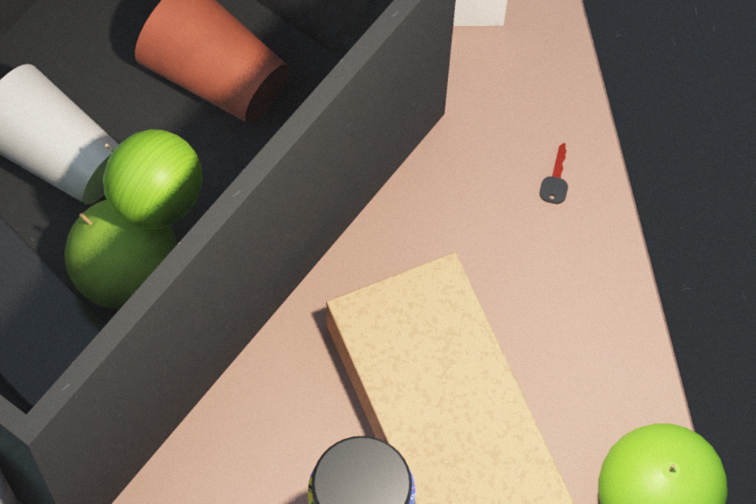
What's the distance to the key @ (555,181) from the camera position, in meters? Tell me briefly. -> Somewhere near 1.46 meters.
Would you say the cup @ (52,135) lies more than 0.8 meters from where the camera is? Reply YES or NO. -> YES
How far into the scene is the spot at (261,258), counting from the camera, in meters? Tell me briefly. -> Around 1.32 meters.
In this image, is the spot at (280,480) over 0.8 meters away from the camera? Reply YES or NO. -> YES
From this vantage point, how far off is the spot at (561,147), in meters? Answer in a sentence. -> It's roughly 1.47 meters from the lens.
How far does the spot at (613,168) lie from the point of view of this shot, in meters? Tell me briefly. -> Somewhere near 1.47 meters.
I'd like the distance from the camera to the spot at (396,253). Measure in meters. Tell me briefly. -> 1.44 meters from the camera.
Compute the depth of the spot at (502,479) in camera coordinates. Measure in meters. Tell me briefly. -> 1.33 meters from the camera.
